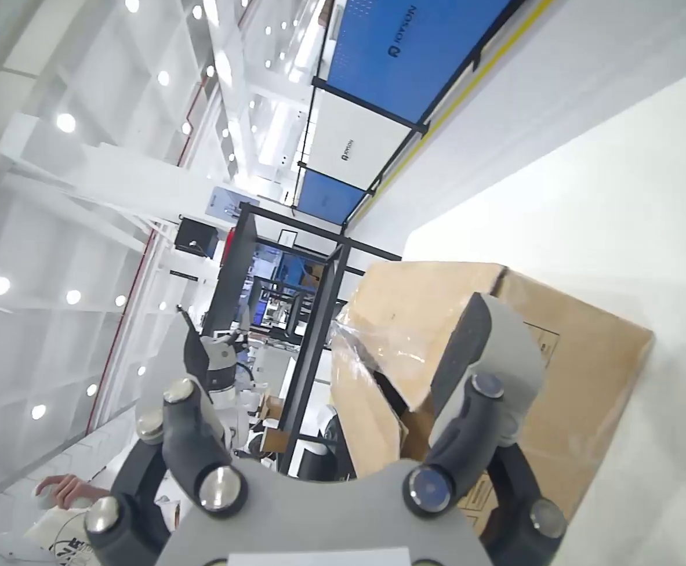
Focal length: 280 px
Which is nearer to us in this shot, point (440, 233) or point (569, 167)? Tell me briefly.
Point (569, 167), it seems.
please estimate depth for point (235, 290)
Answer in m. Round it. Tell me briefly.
Estimated at 1.00 meters.
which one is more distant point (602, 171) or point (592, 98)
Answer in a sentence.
Point (592, 98) is the more distant one.
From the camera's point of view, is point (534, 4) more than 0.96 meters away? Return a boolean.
True
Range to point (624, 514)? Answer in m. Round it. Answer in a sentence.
The depth is 0.19 meters.
